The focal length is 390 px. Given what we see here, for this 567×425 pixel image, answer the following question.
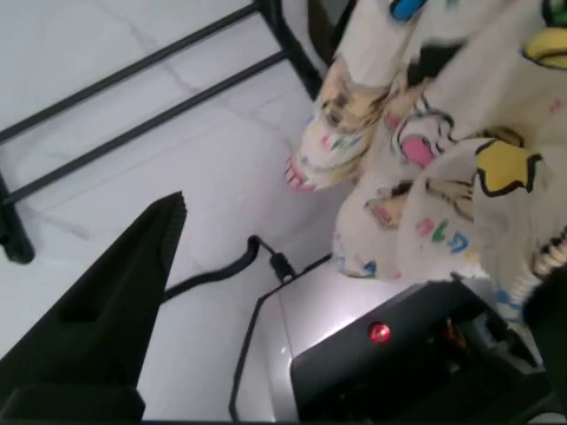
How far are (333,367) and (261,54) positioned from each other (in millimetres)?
697

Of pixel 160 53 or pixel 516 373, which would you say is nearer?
pixel 516 373

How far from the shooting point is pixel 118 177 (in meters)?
0.84

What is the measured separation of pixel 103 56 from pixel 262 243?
58.8cm

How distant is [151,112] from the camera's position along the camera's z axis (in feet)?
2.86

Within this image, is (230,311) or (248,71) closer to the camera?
(230,311)

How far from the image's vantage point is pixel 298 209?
2.644ft

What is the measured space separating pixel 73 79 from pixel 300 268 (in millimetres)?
680

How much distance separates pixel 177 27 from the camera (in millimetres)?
916

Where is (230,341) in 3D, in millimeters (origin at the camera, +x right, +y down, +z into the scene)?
(-102, 254, 753)

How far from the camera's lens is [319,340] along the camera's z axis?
508mm

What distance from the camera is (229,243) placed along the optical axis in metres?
0.80

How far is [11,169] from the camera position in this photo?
0.86 meters

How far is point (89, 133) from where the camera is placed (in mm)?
868

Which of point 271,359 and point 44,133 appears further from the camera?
point 44,133

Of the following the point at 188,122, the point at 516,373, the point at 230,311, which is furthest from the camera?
the point at 188,122

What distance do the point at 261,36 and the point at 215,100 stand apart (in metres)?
0.19

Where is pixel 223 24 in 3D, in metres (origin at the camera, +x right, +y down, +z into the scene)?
(-0.138, -0.442, 0.902)

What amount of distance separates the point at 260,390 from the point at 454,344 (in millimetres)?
344

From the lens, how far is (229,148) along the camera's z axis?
0.84 metres

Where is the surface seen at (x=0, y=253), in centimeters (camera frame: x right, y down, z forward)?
(-58.9, 8.5, 81.9)

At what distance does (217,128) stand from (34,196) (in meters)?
0.42

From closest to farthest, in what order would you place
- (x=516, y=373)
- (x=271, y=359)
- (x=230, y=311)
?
(x=516, y=373) → (x=271, y=359) → (x=230, y=311)
